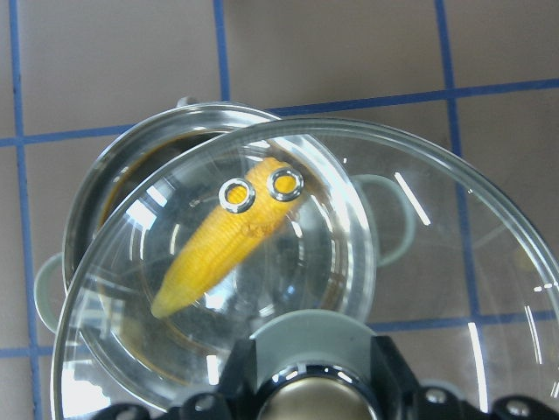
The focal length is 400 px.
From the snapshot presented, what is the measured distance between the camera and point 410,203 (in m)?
0.249

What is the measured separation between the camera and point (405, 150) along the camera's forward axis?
19.5 cm

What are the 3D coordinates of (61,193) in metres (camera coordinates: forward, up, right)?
(0.455, 0.018, -0.244)

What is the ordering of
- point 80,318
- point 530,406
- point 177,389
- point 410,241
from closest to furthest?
point 530,406 < point 80,318 < point 177,389 < point 410,241

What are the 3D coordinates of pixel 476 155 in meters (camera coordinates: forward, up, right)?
(0.416, 0.057, 0.204)

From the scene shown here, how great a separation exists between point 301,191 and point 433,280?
0.248 meters

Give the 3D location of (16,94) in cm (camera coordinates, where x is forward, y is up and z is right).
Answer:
(46.3, 13.3, -30.1)

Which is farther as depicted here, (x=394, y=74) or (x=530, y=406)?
(x=394, y=74)

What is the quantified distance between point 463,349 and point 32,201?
49.2 cm

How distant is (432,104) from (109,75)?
354 mm

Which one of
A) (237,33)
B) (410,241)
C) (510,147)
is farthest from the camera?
(237,33)

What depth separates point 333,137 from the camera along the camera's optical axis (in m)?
0.202

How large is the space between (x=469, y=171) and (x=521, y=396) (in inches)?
4.21

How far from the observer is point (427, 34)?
0.423 metres

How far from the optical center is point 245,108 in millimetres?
306

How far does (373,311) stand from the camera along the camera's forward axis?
1.378 feet

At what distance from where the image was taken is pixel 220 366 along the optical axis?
24.9 centimetres

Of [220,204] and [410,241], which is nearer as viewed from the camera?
[220,204]

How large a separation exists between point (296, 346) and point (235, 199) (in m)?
0.101

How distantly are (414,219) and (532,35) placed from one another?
0.288 meters

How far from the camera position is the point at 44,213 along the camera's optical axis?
1.496 ft

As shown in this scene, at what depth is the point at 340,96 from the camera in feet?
1.410

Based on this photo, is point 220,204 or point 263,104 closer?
point 220,204
